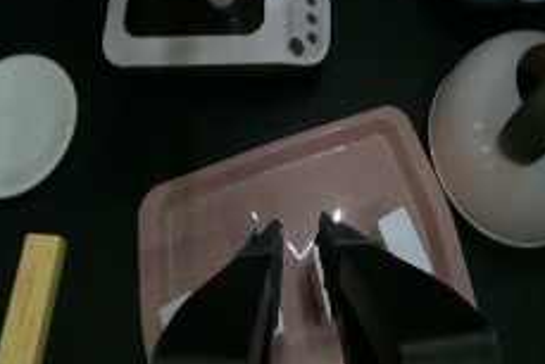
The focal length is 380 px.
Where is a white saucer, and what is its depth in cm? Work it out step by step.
Position in the image: (27, 108)
Opposite edges: (28, 55), (28, 189)
Size in pixels = 189 - 55 = 134 px
True size ≈ 11.0 cm
Distance from the camera = focal length · true size / size in pixels = 380 · 11.0 / 134 = 31.2 cm
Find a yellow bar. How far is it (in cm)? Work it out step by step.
Position in the image: (24, 336)
Opposite edges: (11, 304), (51, 313)
Size in pixels = √((51 - 11)² + (313 - 304)²) = 41 px
True size ≈ 3.0 cm
Distance from the camera = focal length · true size / size in pixels = 380 · 3.0 / 41 = 27.8 cm
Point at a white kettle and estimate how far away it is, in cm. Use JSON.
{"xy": [512, 165], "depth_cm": 24.3}
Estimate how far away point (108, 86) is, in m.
0.337
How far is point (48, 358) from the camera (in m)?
0.259
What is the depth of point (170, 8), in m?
0.325
